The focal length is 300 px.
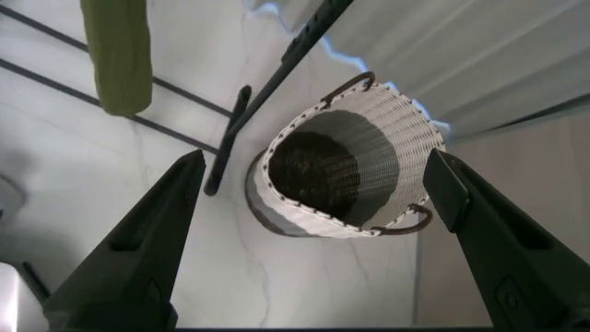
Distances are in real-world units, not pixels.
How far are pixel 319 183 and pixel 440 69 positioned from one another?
0.677 metres

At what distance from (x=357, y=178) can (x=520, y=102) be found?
82.2 cm

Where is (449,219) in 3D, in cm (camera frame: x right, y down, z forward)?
(9.1, 3.1, 17.1)

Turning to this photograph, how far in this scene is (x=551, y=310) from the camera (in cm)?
10.4

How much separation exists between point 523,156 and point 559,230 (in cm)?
28.8

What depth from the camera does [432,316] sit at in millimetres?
1095

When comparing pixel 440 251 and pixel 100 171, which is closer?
pixel 100 171

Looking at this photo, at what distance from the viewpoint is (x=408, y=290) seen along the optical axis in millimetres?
1176

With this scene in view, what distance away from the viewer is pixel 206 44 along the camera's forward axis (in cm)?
102.6

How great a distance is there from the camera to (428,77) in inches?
48.61

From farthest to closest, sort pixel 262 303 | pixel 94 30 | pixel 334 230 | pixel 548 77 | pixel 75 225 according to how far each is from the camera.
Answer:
1. pixel 548 77
2. pixel 262 303
3. pixel 75 225
4. pixel 334 230
5. pixel 94 30

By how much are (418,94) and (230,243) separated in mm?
1023

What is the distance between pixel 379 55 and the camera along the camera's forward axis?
1241 millimetres

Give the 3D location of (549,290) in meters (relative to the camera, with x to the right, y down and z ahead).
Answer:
(0.092, 0.044, 0.105)

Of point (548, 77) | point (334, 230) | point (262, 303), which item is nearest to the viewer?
point (334, 230)

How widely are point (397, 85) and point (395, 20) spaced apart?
324 mm

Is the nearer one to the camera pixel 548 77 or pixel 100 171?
pixel 100 171

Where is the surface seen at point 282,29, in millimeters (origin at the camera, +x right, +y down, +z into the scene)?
(-41, -557, 1204)

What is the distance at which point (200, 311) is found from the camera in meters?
0.824

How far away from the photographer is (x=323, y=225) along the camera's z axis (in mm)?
603

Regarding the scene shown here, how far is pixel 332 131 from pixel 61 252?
78.4cm

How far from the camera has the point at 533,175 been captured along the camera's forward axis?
1.014 metres

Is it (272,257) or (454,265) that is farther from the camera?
(454,265)
